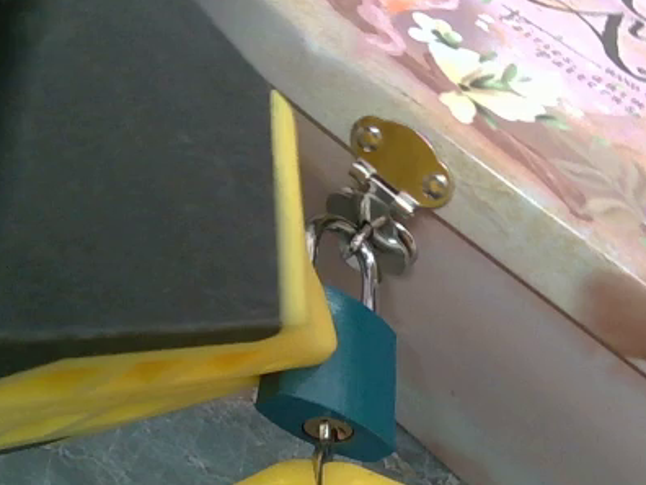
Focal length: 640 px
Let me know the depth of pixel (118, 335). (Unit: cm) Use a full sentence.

From the viewpoint of this photo, pixel (118, 335) is 4.8 cm away.

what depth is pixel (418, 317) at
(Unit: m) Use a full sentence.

Pixel (418, 317) sits 0.137 m from the camera.

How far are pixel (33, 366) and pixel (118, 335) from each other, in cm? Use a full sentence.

The real-world distance between pixel (33, 366) and pixel (118, 335) is approximately 0.6 cm.

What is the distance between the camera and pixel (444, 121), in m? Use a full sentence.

Along the camera's viewing axis, pixel (444, 121) is 0.113 m out.

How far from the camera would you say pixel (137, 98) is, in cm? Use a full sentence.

Looking through the camera, pixel (137, 98) is about 6.2 cm away.

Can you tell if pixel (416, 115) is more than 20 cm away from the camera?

No.

